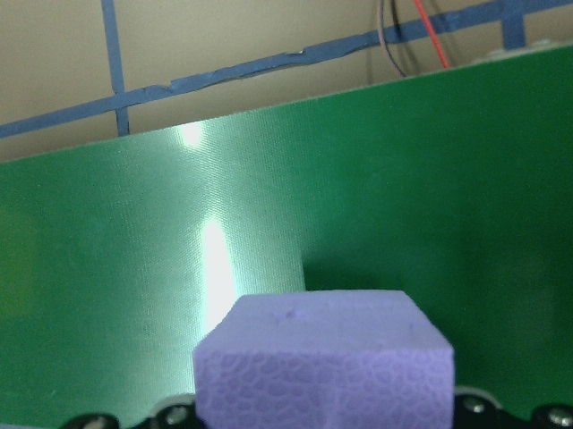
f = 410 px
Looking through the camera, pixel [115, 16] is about 279 millimetres away.
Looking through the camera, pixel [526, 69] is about 148 millimetres away.
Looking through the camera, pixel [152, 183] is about 200 millimetres away.
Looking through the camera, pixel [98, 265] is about 213 millimetres away.
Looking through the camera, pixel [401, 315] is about 128 millimetres away.
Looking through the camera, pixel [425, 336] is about 111 millimetres away.
